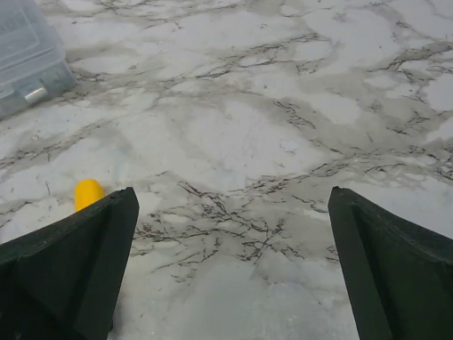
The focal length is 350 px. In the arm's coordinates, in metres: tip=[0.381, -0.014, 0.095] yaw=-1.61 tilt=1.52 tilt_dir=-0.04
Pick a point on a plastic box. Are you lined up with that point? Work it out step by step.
Plastic box: at (12, 65)
Going straight down, the gripper lands at: (240, 264)
Error right in the image ≈ -0.177 m
Error up in the image ≈ 0.145 m
Image right, in the arm's axes = (cos(yaw), sin(yaw)) = (cos(-1.61), sin(-1.61)) = (-0.039, -0.999)
Image up, in the arm's axes = (-sin(yaw), cos(yaw)) = (0.999, -0.039)
Move = error right × image right + error up × image up = -0.177 × (-0.039, -0.999) + 0.145 × (0.999, -0.039) = (0.152, 0.171) m
New position = tip + move = (0.381, -0.014) + (0.152, 0.171) = (0.533, 0.157) m
Length of the move = √(0.152² + 0.171²) = 0.229 m
Lined up (within 0.02 m)? 0.229 ≥ 0.02, so no
